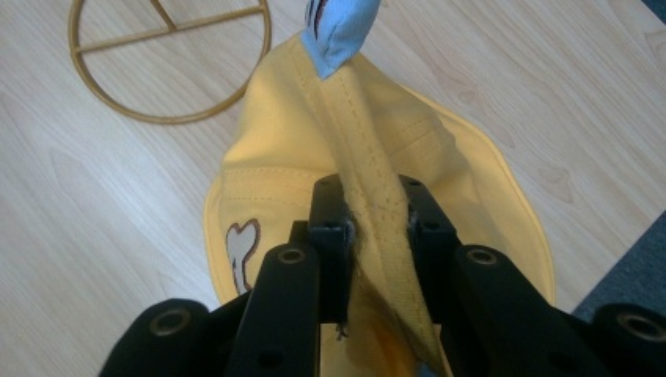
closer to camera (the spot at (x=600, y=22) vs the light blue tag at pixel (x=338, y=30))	The light blue tag at pixel (x=338, y=30)
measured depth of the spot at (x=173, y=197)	265 millimetres
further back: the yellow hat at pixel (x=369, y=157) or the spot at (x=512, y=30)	The spot at (x=512, y=30)
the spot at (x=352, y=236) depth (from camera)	86 millimetres
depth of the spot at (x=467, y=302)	62 millimetres
